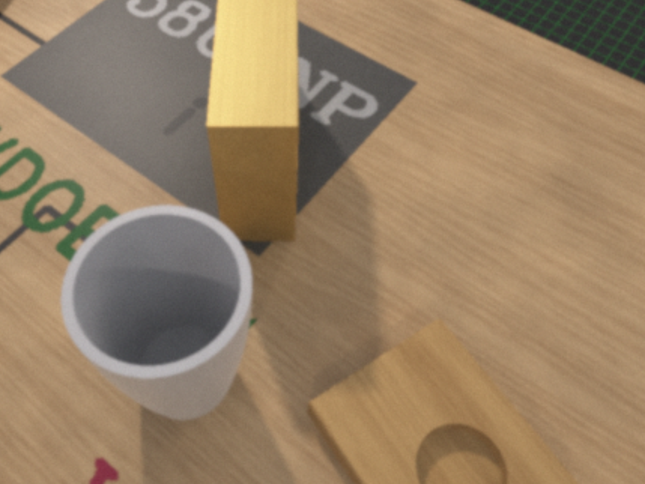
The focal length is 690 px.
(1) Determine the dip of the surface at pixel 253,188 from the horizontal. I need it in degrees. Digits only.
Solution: 90
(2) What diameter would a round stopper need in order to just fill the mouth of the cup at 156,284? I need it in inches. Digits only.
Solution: 2
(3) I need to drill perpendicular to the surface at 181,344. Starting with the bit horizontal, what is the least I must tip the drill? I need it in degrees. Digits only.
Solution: 90
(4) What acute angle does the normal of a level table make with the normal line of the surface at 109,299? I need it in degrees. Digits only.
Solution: 83
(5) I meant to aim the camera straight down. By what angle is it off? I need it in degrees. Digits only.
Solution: 30
